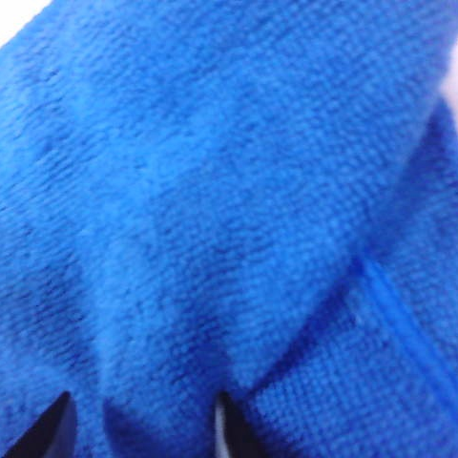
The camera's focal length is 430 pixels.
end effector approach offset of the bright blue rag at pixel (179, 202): 2.2 centimetres
